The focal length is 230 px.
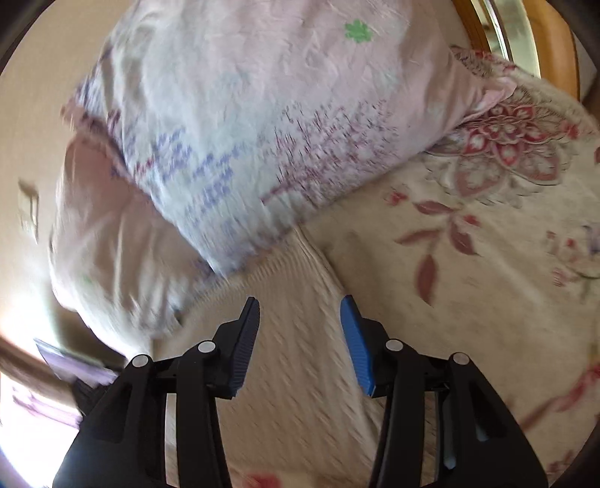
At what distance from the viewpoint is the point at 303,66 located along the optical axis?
14.0 cm

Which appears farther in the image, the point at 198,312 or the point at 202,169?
the point at 198,312

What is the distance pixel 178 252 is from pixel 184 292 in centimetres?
7.7

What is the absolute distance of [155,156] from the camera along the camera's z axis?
207 millimetres

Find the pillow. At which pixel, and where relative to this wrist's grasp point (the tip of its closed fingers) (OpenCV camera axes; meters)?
[244, 131], offset (-0.048, -0.131, 0.047)

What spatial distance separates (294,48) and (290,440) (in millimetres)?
327

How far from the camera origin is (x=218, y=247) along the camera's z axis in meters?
0.265

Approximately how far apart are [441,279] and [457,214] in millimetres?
55

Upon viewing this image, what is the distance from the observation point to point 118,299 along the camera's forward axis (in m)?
0.301

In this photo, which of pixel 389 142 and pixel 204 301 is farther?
pixel 204 301

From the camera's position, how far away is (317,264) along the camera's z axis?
226 millimetres

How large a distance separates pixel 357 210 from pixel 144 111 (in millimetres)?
256

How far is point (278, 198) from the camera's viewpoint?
0.215 meters

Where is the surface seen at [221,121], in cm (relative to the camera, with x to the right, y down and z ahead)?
(-6.8, -10.7, 17.3)

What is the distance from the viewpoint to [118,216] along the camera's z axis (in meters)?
0.255

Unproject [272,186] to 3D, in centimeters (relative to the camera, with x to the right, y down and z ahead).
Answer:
(-2.5, -5.2, 20.6)

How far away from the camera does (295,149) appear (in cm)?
18.1

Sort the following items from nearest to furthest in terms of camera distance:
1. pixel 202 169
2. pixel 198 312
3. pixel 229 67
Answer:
1. pixel 229 67
2. pixel 202 169
3. pixel 198 312
